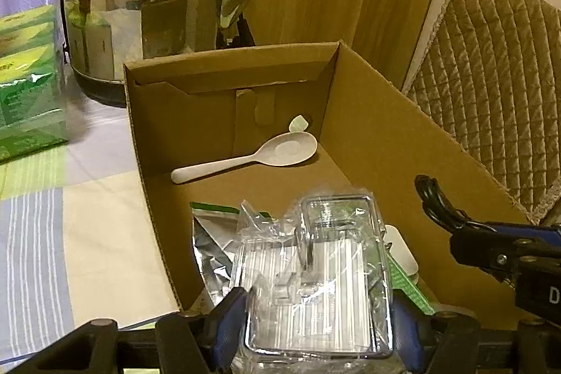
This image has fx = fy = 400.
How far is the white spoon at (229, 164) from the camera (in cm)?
41.3
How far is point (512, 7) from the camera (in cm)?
59.2
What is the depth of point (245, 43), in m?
0.51
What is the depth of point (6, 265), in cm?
26.6
